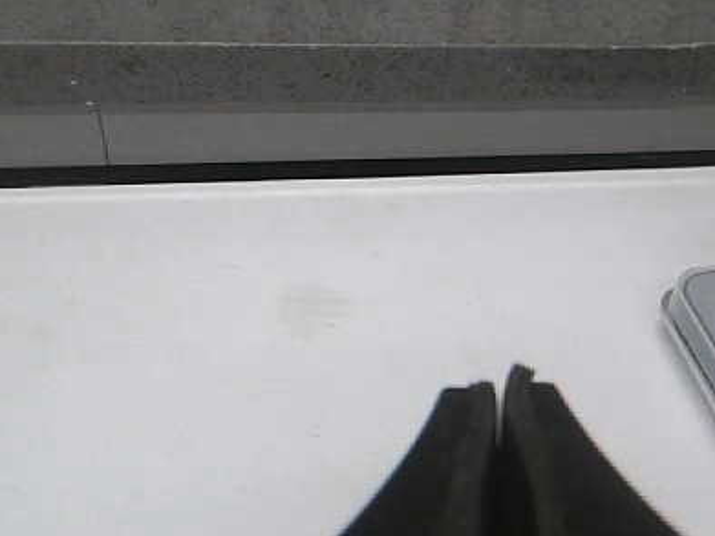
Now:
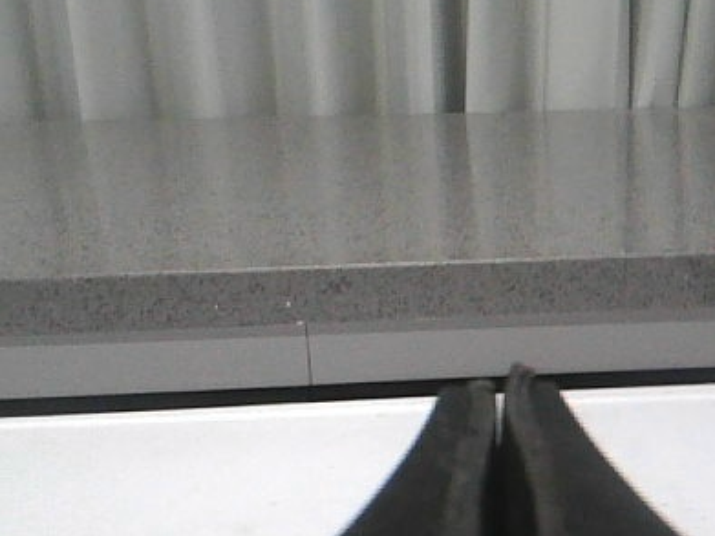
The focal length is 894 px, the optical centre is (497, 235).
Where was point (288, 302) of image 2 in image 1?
[73, 81]
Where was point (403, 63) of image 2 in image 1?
out of view
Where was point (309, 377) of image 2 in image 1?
[102, 158]
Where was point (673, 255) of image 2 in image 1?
[497, 47]
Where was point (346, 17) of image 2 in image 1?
out of view
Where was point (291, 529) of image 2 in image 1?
[92, 332]
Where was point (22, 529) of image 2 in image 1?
out of view
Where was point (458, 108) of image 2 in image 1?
out of view
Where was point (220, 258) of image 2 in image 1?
out of view
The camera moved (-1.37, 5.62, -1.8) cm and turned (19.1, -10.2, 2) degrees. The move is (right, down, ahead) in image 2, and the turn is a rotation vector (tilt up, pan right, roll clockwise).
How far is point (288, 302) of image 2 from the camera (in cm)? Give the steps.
Match in image 1: (73, 81)
Lens distortion: small
Corrected for the turn = (73, 81) rotated by (-19.1, 10.2, -2) degrees = (256, 394)
Parallax in y = 394 - 302 = 92 px
Pixels from centre = 394 - 235 = 159 px
Depth = (focal length · move down - pixels from centre · move ahead) / parallax = (894 · 5.62 - 159 · (-1.8)) / 92 = (5024.28 - (-286.2)) / 92 = 5310.48 / 92 = 57.7 cm
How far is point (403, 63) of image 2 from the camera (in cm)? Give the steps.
Match in image 1: out of view, so can't triangulate
Estimated depth ≈ 116.7 cm
